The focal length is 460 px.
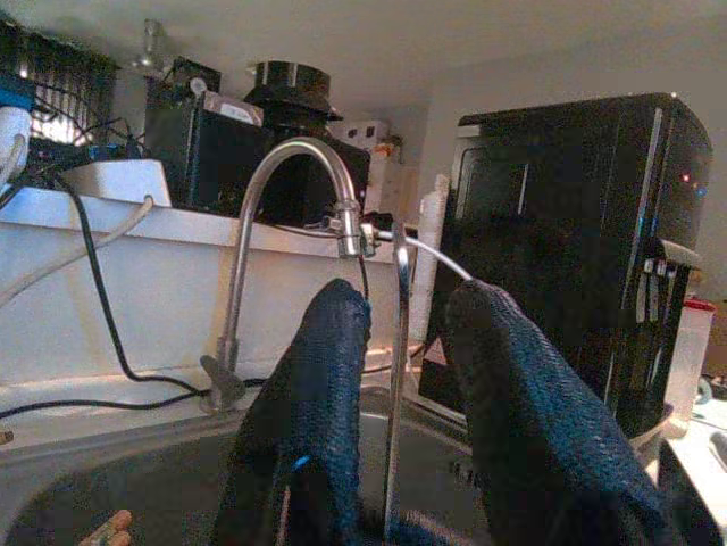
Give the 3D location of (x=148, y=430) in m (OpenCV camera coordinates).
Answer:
(-0.233, 0.166, 0.483)

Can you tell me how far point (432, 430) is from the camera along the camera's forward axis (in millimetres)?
623

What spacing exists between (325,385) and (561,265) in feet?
1.865

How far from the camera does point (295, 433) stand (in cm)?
6.1

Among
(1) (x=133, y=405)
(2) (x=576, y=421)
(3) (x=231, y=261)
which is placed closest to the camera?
(2) (x=576, y=421)

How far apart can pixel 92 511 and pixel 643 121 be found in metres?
0.695

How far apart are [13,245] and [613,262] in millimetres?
631

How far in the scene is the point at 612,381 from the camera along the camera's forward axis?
21.07 inches

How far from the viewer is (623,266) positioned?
0.528 meters

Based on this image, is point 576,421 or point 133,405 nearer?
point 576,421

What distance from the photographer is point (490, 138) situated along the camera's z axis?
2.172 feet

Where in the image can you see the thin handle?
[395, 374]

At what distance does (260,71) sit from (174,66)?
0.458 feet

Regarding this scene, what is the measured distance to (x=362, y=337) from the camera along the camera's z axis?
0.289ft

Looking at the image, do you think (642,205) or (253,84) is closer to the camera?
(642,205)

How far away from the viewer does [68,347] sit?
1.570 ft

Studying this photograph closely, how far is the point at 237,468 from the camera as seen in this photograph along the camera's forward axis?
0.062 meters

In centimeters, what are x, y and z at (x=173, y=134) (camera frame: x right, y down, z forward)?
(-28.8, -20.4, 67.4)
